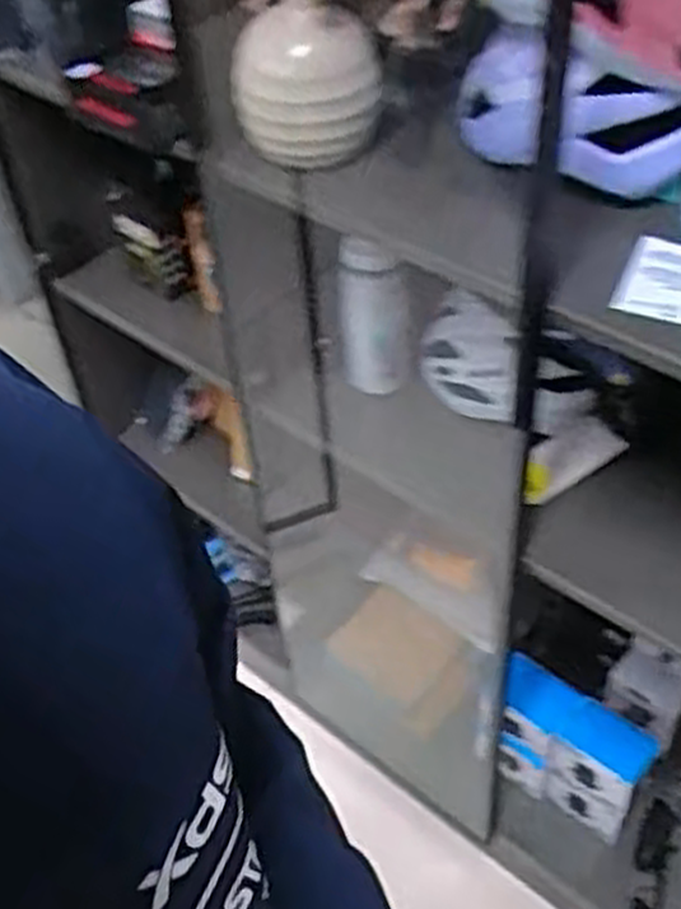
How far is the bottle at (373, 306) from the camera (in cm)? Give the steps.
Edges: (370, 241), (374, 394)
Real size ≈ 17.9 cm
Apparent size = √((374 - 370)² + (394 - 241)²) = 153 px
Focal length ≈ 1010 px
Depth = focal length · real size / apparent size = 1010 · 17.9 / 153 = 118.2 cm
